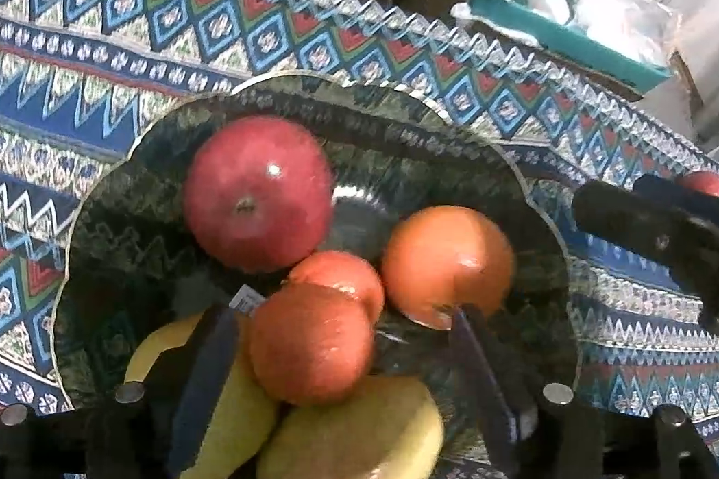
- Depth of the red apple from the viewer? Report lengths in inches. Tell me briefly.
- Measured from the camera, the red apple is 6.6 inches away.
- To grasp the red apple, what opening width is needed? Report lengths in inches. Tell me briefly.
- The real-world width of the red apple is close to 2.6 inches.
